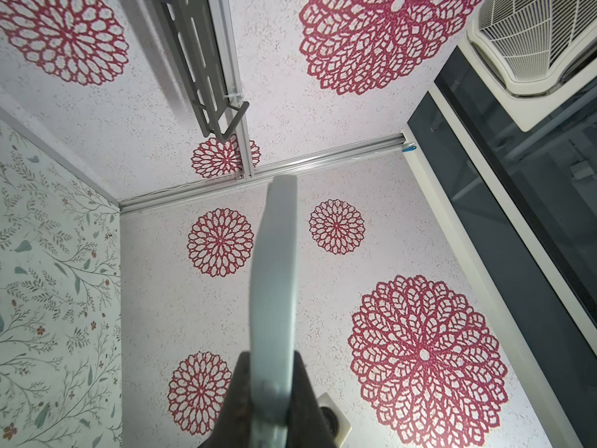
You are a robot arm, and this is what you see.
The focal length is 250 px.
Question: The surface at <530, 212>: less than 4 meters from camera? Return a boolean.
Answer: True

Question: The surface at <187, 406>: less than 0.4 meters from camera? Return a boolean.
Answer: False

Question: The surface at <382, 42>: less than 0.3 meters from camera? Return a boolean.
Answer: False

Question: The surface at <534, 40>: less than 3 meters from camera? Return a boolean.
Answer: True

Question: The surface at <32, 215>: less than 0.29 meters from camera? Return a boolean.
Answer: False

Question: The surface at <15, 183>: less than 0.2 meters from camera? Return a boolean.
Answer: False

